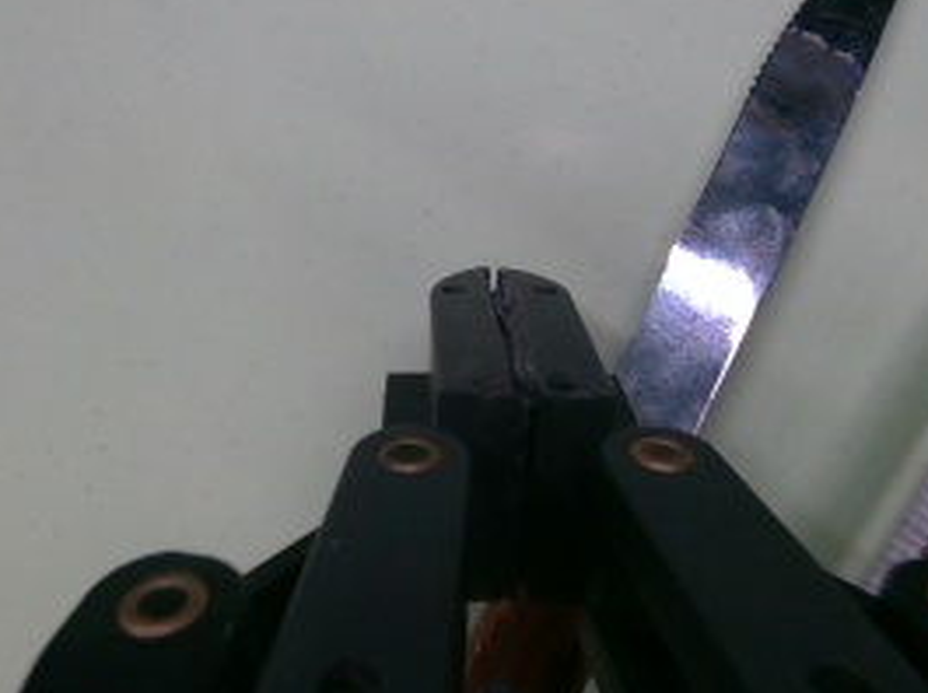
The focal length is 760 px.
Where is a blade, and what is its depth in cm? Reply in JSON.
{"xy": [726, 253], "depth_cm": 11.4}
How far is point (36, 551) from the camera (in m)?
0.117
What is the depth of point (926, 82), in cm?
11.9
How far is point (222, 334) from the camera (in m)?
0.127
